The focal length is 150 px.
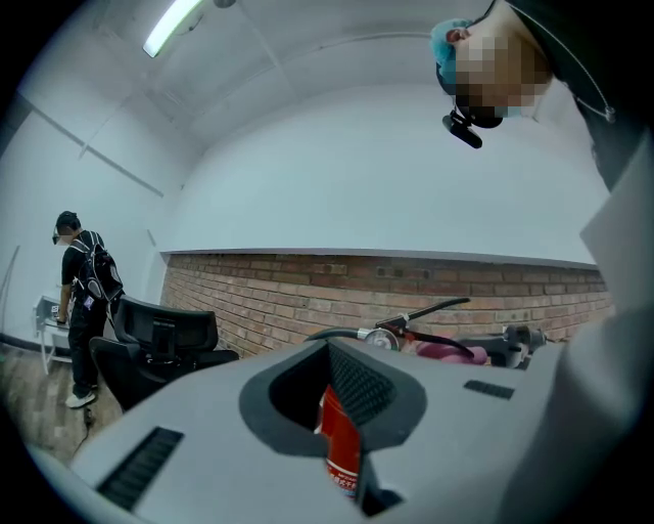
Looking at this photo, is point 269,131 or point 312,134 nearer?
point 312,134

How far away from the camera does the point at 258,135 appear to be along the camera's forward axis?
1.111m

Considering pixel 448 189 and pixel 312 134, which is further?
pixel 312 134

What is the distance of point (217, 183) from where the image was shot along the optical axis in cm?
109.1

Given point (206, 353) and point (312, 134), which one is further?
point (312, 134)

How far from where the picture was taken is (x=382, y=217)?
1.845 feet

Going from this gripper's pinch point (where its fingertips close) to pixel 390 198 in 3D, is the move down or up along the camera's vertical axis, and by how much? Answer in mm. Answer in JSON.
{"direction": "up", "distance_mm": 315}

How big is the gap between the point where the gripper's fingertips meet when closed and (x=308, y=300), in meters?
0.637

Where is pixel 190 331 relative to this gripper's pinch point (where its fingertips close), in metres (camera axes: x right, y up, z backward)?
(-0.407, -0.149, -0.238)

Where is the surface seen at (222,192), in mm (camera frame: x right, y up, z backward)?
(-798, 540, -1004)

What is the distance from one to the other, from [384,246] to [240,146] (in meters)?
1.598

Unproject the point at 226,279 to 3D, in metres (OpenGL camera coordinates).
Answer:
(-0.679, -0.118, -0.949)

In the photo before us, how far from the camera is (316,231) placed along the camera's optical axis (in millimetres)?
640

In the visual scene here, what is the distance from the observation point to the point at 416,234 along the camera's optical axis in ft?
1.667

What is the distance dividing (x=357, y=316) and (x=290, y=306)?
32.9 cm

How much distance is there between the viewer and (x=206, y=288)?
1003mm

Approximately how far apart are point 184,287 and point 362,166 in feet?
5.578

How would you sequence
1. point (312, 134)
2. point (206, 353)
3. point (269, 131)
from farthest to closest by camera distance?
point (269, 131)
point (312, 134)
point (206, 353)

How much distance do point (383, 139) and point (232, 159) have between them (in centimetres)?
128.9

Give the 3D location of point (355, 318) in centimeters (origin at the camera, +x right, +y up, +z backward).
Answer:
(12.7, -24.2, -63.5)

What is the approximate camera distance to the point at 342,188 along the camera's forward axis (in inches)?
25.55

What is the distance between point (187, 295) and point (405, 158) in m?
1.830

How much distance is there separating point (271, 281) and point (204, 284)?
0.677 m

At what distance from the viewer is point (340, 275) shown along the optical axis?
710 mm

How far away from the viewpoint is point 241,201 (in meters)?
0.876

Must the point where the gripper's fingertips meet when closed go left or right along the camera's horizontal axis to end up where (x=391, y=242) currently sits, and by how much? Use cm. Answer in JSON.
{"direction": "right", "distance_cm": 23.3}

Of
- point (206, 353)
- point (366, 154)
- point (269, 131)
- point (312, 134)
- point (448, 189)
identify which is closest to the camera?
point (206, 353)
